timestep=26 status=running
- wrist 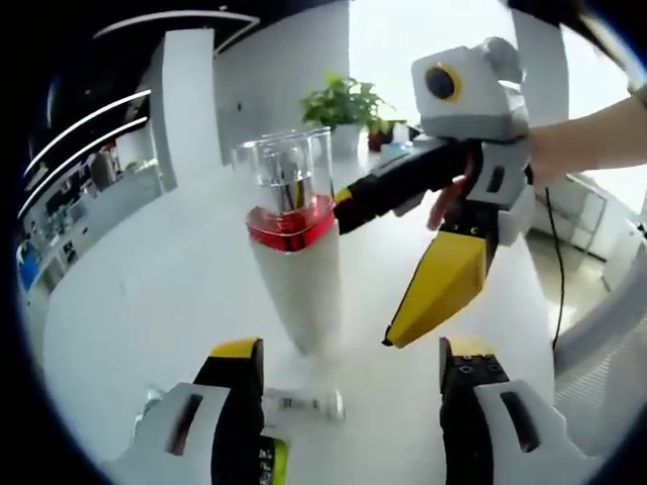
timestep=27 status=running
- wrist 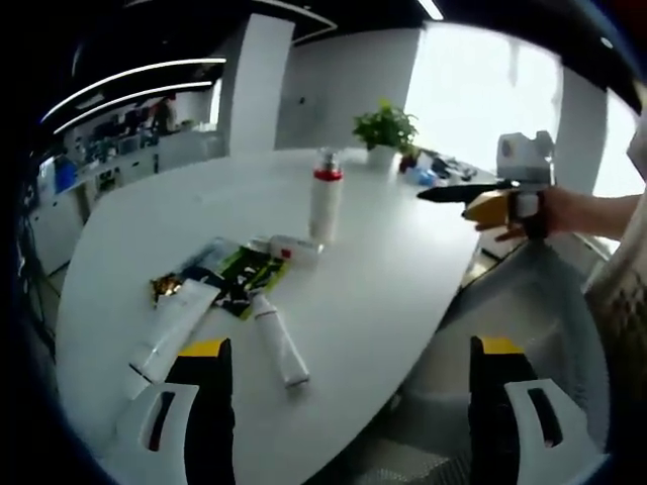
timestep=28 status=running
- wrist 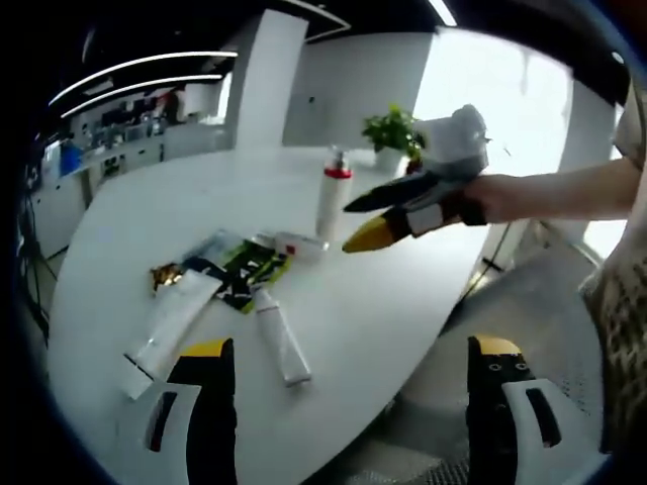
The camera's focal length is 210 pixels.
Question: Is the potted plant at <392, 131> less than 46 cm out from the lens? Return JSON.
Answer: {"result": false}

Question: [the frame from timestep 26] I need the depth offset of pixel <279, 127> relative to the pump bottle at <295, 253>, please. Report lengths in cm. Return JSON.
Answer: {"result_cm": 222.8}

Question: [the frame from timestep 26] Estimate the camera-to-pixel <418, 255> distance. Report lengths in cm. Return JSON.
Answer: {"result_cm": 27.5}

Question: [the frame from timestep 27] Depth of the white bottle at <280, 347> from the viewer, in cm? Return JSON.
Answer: {"result_cm": 18.0}

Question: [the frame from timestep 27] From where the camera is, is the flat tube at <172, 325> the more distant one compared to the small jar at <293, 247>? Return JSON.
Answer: {"result": false}

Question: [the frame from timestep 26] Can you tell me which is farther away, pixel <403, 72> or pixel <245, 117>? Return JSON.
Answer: {"result": "pixel <245, 117>"}

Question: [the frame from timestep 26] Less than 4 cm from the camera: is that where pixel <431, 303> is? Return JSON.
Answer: {"result": false}

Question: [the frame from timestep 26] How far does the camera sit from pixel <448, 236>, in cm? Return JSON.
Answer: {"result_cm": 8.7}

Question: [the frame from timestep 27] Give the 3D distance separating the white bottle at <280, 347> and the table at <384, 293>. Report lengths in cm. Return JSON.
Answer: {"result_cm": 16.9}

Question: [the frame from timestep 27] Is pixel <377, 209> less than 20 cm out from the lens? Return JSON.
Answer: {"result": false}

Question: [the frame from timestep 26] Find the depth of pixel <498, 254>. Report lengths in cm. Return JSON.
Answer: {"result_cm": 26.6}

